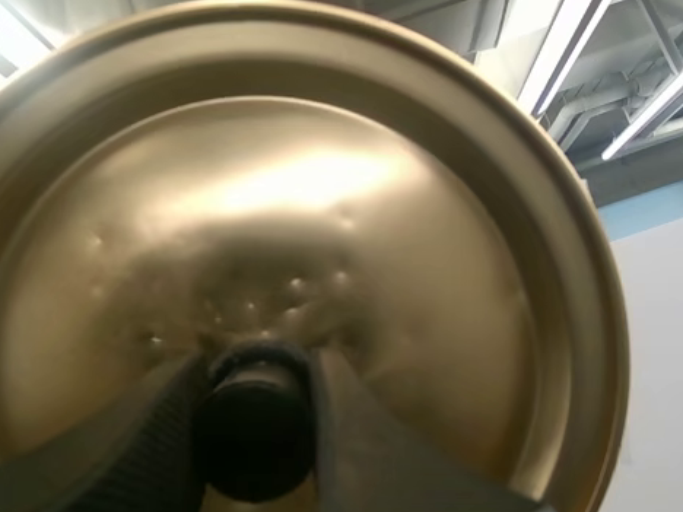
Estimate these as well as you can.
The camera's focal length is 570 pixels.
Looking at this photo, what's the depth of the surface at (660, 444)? 45 centimeters.
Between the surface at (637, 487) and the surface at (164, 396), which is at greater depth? The surface at (637, 487).
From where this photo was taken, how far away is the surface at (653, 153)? 460 centimeters.
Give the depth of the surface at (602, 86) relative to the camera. 403 centimeters.
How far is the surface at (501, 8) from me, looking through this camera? 268 centimeters.
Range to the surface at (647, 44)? 353 centimeters.
